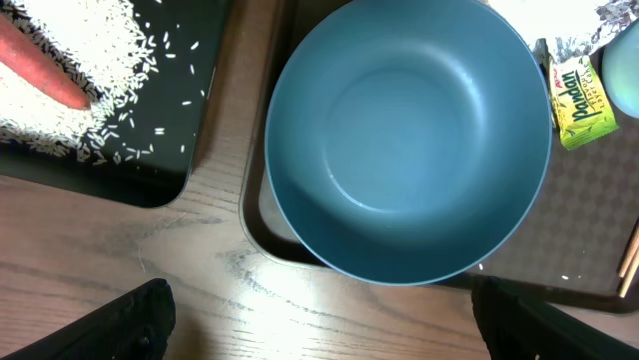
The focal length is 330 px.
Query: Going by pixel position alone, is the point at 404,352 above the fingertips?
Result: No.
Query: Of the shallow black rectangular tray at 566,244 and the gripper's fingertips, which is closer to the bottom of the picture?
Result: The gripper's fingertips.
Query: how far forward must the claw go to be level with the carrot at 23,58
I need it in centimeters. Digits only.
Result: 14.9
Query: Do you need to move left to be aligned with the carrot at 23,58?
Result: Yes.
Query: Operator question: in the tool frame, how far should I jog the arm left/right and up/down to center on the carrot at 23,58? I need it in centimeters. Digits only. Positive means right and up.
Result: -19.2, 5.2
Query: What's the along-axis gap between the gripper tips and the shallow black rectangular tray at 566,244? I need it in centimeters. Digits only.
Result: 17.5
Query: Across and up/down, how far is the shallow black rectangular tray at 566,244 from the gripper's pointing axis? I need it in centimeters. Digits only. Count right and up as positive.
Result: 23.1, -11.5
